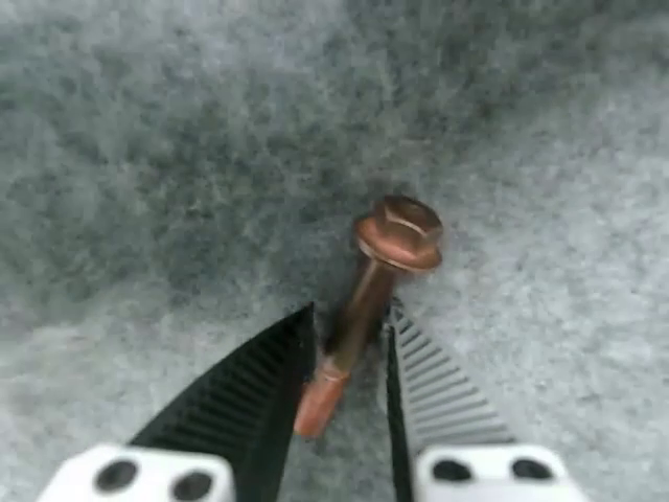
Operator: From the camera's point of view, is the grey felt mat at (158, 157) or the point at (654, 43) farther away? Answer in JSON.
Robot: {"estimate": "grey felt mat at (158, 157)"}
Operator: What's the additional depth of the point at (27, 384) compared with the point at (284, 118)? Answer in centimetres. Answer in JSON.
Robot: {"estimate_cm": 4.7}
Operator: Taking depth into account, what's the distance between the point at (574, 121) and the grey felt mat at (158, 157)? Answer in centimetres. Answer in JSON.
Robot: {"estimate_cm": 9.3}
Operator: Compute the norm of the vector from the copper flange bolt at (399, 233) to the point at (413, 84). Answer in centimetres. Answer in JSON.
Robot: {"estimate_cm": 3.1}
